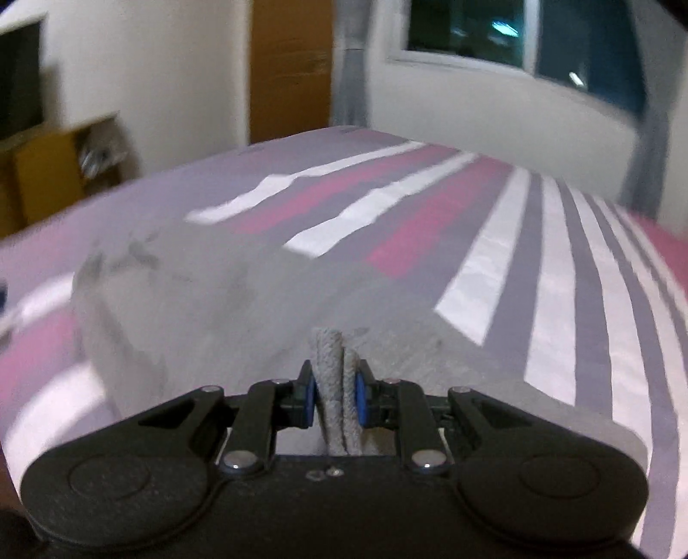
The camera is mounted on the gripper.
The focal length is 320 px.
Prompt: Please verify whether the lens is less than 40 cm from the soft grey knit pants at 258,301.
Response: Yes.

Prompt: How far from the camera would you say the point at 600,233 is?
Response: 54.8 cm.

Prompt: What depth does the camera see the point at 156,339 at?
Response: 24.6 cm.

Prompt: Give the 3D distance separating the point at 271,216 and the soft grey knit pants at 258,301.
Response: 24.1 cm.

Prompt: The point at 150,398 or the point at 148,68: which one is farther away from the camera?
Response: The point at 148,68.

